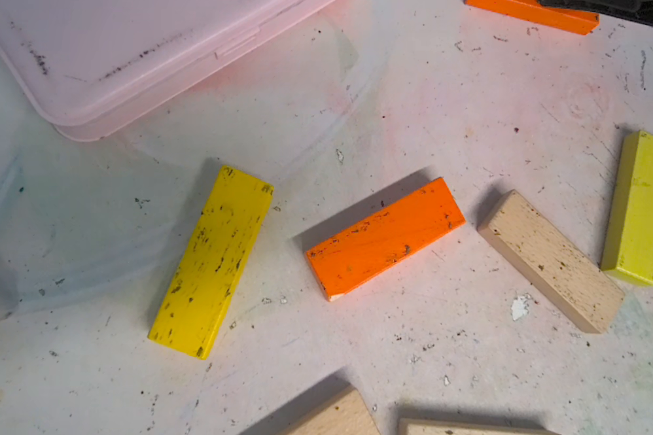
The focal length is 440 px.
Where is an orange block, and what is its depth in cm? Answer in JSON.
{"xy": [373, 245], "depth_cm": 23.6}
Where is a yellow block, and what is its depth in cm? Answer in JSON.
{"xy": [216, 253], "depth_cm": 22.2}
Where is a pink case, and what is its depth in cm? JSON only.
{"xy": [125, 5], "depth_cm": 21.8}
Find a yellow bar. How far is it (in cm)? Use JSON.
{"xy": [648, 155], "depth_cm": 27.8}
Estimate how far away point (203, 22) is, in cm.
22.4
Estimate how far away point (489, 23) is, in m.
0.289
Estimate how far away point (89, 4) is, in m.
0.215
